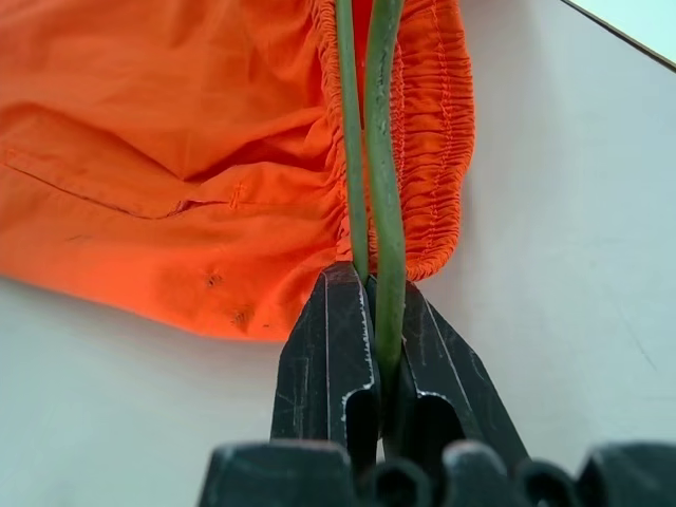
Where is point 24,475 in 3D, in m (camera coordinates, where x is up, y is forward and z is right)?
(-0.076, 0.142, -0.105)

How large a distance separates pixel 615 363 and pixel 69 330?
0.21 m

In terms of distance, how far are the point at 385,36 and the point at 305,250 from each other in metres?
0.07

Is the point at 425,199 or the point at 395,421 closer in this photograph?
the point at 395,421

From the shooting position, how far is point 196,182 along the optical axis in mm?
161

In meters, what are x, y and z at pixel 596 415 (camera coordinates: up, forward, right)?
(-0.055, 0.139, 0.089)

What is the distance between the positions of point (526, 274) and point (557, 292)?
0.01 m

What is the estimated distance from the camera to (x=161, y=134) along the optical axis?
0.17 metres

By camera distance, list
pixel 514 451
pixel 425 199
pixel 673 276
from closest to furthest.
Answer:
pixel 514 451, pixel 425 199, pixel 673 276

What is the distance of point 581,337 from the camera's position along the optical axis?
15.3 centimetres

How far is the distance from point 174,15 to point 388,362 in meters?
0.20

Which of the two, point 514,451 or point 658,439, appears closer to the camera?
point 514,451

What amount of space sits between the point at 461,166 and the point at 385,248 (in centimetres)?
5.4

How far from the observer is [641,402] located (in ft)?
0.46

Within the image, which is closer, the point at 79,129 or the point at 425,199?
the point at 425,199

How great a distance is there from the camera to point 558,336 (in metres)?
0.15

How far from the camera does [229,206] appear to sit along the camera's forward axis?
0.470 ft

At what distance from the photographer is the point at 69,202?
16.8 centimetres

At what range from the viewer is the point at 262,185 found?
14.0cm

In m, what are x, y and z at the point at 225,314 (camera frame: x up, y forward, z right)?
(-0.019, 0.128, -0.032)

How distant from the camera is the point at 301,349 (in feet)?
0.21

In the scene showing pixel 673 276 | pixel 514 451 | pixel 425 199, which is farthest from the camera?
pixel 673 276

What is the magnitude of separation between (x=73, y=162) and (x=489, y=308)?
0.594 feet
